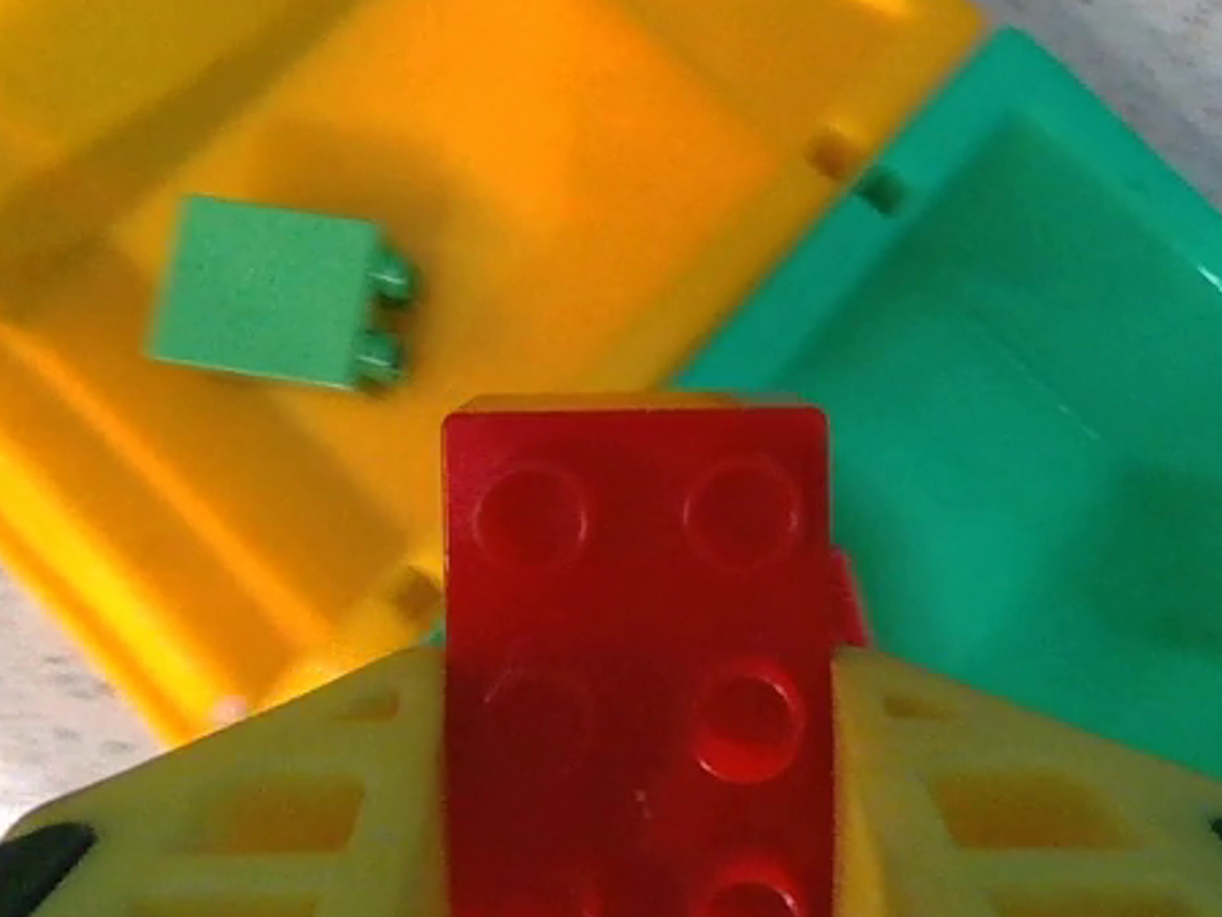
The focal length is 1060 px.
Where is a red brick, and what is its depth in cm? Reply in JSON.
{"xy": [639, 658], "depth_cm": 8.2}
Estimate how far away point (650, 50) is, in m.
0.240
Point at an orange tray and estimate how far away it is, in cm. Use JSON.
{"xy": [4, 388], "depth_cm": 19.3}
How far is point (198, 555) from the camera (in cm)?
20.0
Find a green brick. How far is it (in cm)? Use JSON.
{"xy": [277, 293], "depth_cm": 19.5}
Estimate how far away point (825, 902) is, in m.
0.079
